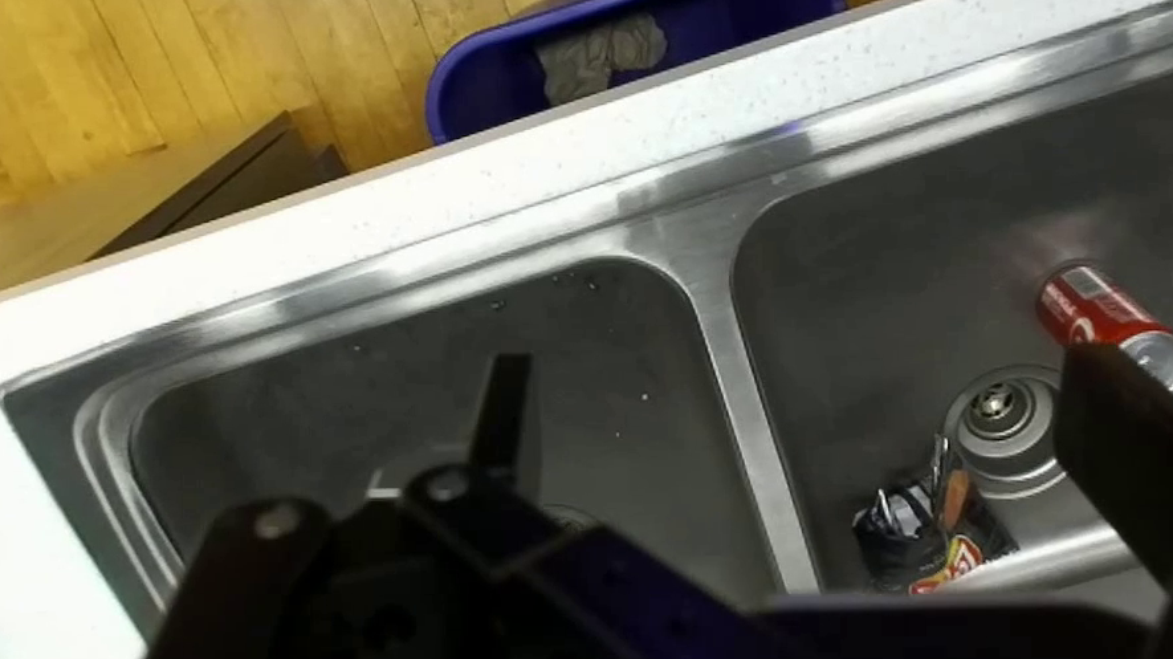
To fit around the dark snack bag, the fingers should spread 0.098 m.
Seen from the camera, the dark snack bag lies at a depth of 0.700 m.
